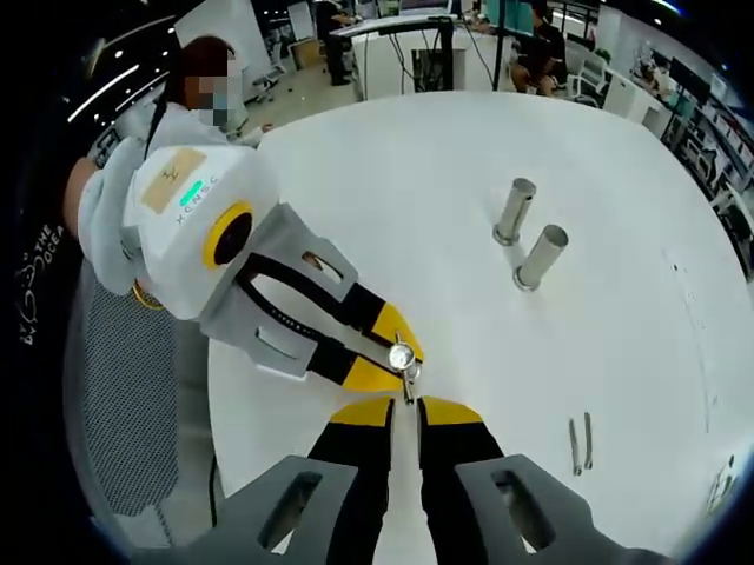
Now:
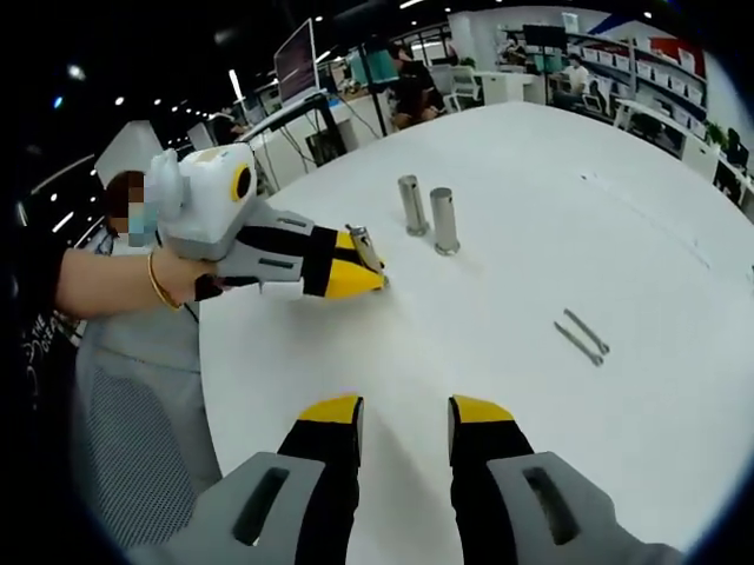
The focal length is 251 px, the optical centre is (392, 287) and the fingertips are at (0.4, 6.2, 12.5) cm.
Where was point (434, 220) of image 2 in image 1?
[530, 252]
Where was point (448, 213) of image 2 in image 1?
[549, 259]
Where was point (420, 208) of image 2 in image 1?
[520, 218]
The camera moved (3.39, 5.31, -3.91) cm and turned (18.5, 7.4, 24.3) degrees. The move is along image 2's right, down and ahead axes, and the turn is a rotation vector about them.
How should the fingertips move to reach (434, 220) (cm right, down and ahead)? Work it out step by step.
Match in image 1: (530, 252)
Lens distortion: too large to triangulate
Depth ≈ 22.0 cm
Right of the camera ≈ 3.7 cm
Down from the camera ≈ -6.1 cm
From the fingertips = (right, down, depth) - fingertips = (3.7, -6.1, 22.0) - (0.4, 6.2, 12.5) = (3.3, -12.3, 9.5) cm
Is that point where the fingertips would close? no
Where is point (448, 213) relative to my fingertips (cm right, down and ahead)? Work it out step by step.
Match in image 1: (549, 259)
Lens distortion: too large to triangulate
Depth ≈ 20.4 cm
Right of the camera ≈ 4.7 cm
Down from the camera ≈ -6.3 cm
From the fingertips = (right, down, depth) - fingertips = (4.7, -6.3, 20.4) - (0.4, 6.2, 12.5) = (4.3, -12.5, 7.9) cm
Is that point where the fingertips would close? no
